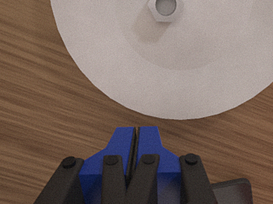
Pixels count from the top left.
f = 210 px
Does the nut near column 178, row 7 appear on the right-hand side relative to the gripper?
Yes
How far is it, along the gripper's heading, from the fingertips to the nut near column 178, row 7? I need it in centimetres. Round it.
9
